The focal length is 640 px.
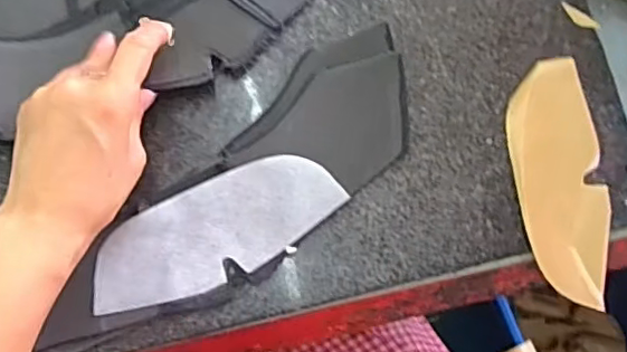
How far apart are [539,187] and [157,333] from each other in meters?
0.263

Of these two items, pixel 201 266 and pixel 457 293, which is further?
pixel 457 293

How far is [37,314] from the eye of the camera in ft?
1.057

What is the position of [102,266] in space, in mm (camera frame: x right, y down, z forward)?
(-130, 56, 391)

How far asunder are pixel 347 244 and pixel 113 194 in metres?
0.149

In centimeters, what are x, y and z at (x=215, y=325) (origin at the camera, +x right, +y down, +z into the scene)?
(-6.2, 9.4, 39.9)

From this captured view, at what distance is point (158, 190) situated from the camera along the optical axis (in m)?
0.410

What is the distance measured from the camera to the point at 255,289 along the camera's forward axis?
1.322ft

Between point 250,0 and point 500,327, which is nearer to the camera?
point 250,0

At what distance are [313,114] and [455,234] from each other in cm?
12.1

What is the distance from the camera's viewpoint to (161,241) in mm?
398

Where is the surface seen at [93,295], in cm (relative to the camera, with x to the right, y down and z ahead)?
(-13.5, 7.3, 38.8)

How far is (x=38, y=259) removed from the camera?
0.321 meters

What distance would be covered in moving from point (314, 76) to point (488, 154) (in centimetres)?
12.7

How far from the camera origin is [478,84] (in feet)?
1.447

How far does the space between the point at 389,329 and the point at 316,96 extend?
0.234 m

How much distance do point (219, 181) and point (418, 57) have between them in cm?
16.1

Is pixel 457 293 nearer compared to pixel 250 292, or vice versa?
pixel 250 292

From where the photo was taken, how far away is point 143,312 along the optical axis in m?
0.393

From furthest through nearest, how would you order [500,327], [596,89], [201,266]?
1. [500,327]
2. [596,89]
3. [201,266]

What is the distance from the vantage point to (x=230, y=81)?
17.12 inches

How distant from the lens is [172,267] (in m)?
0.396

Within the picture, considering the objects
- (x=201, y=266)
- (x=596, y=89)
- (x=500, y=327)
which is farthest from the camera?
(x=500, y=327)
